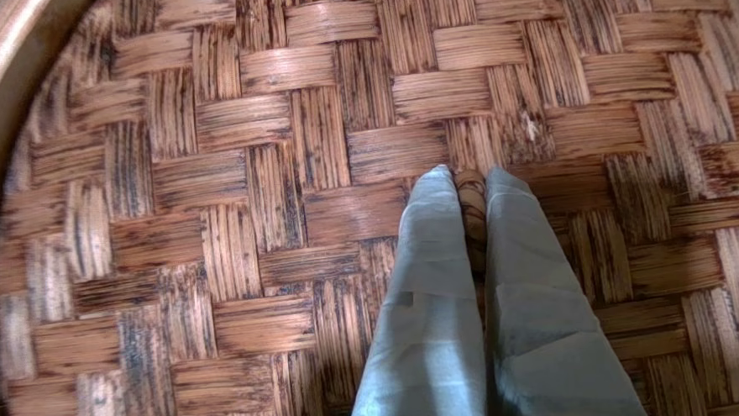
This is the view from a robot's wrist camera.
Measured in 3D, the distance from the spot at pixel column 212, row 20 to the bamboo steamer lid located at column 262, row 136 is 3.4 centimeters.
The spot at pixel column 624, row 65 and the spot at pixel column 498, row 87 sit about 3.6 centimeters from each other.
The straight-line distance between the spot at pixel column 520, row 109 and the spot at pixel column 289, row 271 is 7.3 centimeters.
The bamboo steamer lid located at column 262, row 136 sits 14.3 centimeters from the camera.
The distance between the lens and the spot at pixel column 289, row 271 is 13.8 centimeters.
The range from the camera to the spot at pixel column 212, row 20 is 14.6 centimeters.
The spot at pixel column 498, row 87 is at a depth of 14.1 centimeters.
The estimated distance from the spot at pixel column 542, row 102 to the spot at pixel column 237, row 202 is 8.4 centimeters.
